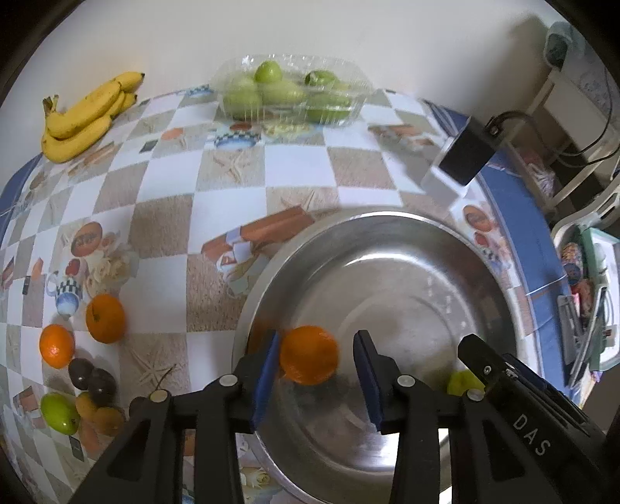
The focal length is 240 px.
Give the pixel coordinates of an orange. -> column 309, row 355
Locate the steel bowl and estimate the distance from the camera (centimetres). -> column 388, row 248, 18.9 centimetres
